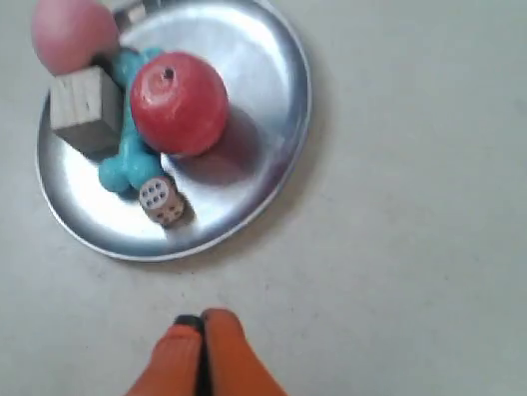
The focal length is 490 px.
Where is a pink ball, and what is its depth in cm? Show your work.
Location: (73, 30)
Endpoints: (32, 37), (117, 37)
Size in the image = 117 - 32 = 85 px
Actual size: about 7.1 cm
Distance = focal length * actual size / size in the image = 490 * 7.1 / 85 = 40.9 cm
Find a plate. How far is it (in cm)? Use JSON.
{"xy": [246, 40], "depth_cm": 44.1}
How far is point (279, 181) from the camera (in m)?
0.38
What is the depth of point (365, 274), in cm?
35.7
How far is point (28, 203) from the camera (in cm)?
47.1
